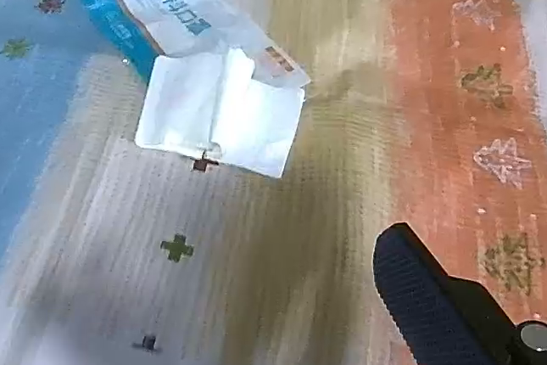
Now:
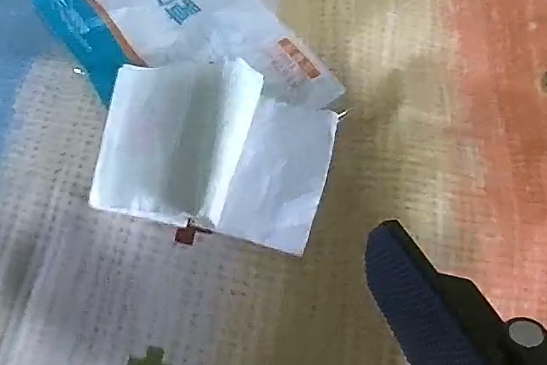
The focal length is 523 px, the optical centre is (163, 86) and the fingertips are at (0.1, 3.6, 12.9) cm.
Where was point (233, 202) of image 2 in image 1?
[233, 143]
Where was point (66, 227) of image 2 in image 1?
[118, 158]
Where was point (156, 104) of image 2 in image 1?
[182, 80]
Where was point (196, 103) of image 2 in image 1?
[209, 80]
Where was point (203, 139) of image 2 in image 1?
[212, 103]
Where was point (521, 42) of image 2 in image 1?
[447, 54]
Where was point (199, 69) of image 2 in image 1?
[212, 57]
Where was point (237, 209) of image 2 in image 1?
[236, 148]
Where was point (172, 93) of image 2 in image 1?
[193, 73]
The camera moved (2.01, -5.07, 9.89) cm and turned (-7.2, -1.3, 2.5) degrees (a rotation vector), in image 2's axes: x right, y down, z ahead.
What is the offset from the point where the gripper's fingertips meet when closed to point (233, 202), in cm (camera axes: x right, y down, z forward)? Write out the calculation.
In image 1: (233, 143)
Lens distortion: small
Without the rotation = (233, 143) rotated by (7.2, 1.3, -2.5) degrees = (246, 74)
Shift in y = 74 − 202 = -128 px
Pixels from centre = 74 − 86 = -12 px
Depth = (focal length × move down − pixels from centre × move ahead) ÷ shift = (523 × (-5.07) − (-12) × 9.89) ÷ (-128) = (-2651.61 − (-118.68)) ÷ (-128) = -2532.93 ÷ (-128) = 19.8 cm
Right of the camera = (x − centre x) × depth ÷ focal length = (233 − 163) × 19.8 ÷ 523 = 2.7 cm
Down from the camera = (y − centre y) × depth ÷ focal length = (202 − 86) × 19.8 ÷ 523 = 4.4 cm
Offset = (right, down, depth) − fingertips = (2.7, 4.4, 19.8) − (0.1, 3.6, 12.9) = (2.6, 0.8, 6.9) cm
Between the fingers? no
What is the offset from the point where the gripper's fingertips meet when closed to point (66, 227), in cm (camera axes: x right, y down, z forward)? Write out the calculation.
In image 1: (118, 158)
Lens distortion: small
Without the rotation = (118, 158) rotated by (7.2, 1.3, -2.5) degrees = (132, 93)
Shift in y = 93 − 227 = -134 px
Pixels from centre = 93 − 86 = 7 px
Depth = (focal length × move down − pixels from centre × move ahead) ÷ shift = (523 × (-5.07) − 7 × 9.89) ÷ (-134) = (-2651.61 − 69.23) ÷ (-134) = -2720.84 ÷ (-134) = 20.3 cm
Right of the camera ≈ -3.9 cm
Down from the camera ≈ 5.7 cm
Offset = (right, down, depth) − fingertips = (-3.9, 5.7, 20.3) − (0.1, 3.6, 12.9) = (-4.0, 2.1, 7.4) cm
Between the fingers? no
